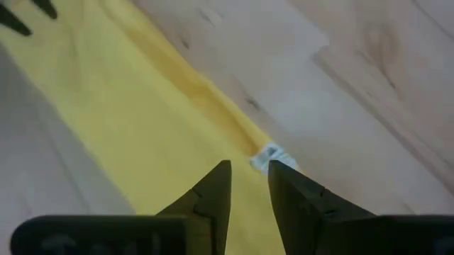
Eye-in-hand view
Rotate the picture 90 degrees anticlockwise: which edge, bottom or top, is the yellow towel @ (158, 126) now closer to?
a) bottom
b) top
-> a) bottom
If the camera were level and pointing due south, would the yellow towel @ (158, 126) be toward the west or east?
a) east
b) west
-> a) east
